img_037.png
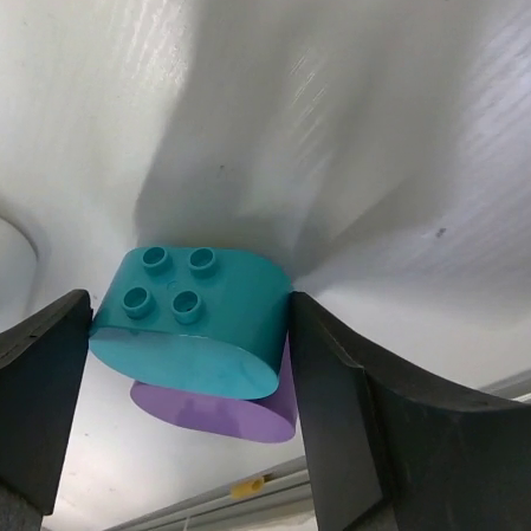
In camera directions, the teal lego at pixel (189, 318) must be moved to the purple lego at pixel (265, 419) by 2.5 cm right, 4.0 cm down and 3.2 cm forward.
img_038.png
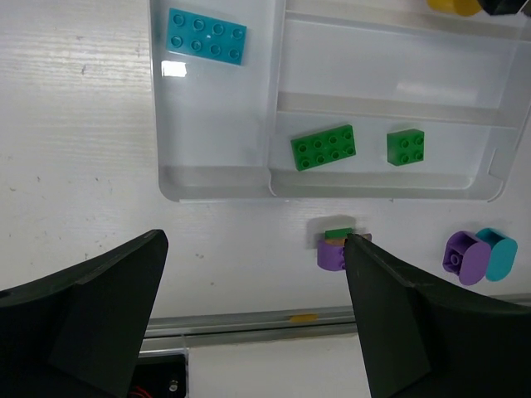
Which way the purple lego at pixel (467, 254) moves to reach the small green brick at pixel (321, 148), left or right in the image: left.
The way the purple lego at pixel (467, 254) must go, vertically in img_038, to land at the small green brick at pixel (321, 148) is up.
